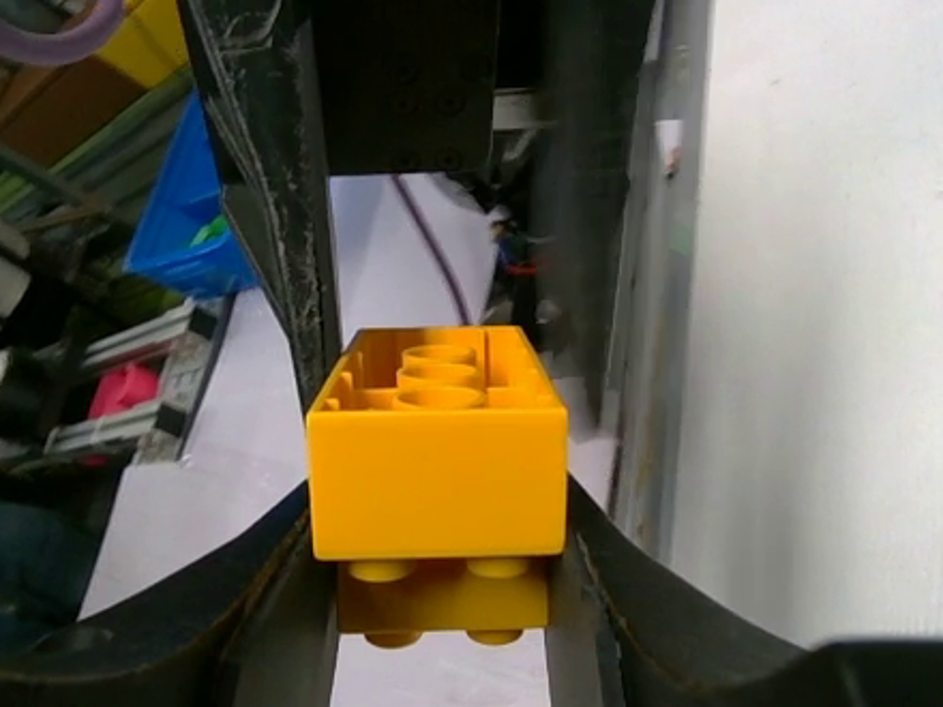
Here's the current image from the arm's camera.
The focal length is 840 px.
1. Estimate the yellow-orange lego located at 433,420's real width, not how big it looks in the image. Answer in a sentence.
It measures about 0.032 metres.
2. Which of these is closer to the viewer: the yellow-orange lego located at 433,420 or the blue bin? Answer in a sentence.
The yellow-orange lego is nearer.
